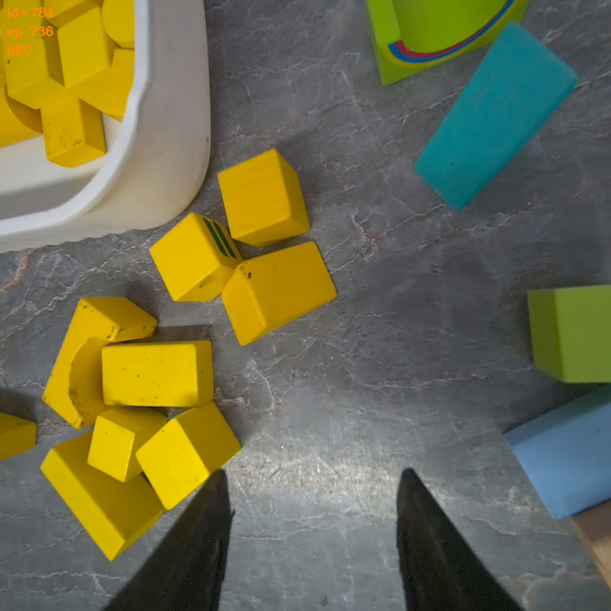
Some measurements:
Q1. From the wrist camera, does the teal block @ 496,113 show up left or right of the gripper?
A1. Right.

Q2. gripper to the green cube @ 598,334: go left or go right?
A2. Right.

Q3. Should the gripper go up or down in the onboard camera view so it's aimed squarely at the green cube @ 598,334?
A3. Up.

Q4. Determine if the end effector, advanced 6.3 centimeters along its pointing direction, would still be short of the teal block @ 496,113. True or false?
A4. True.

